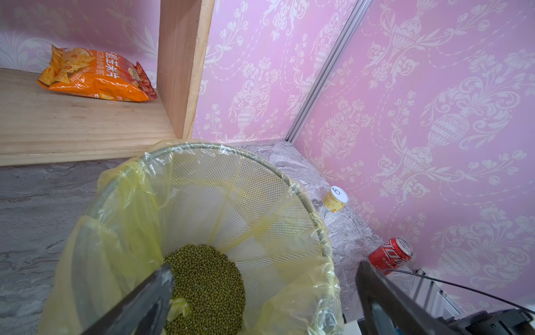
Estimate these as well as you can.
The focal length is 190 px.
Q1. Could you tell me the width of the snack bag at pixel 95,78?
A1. 3.4 inches.

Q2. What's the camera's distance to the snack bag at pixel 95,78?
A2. 11.7 inches.

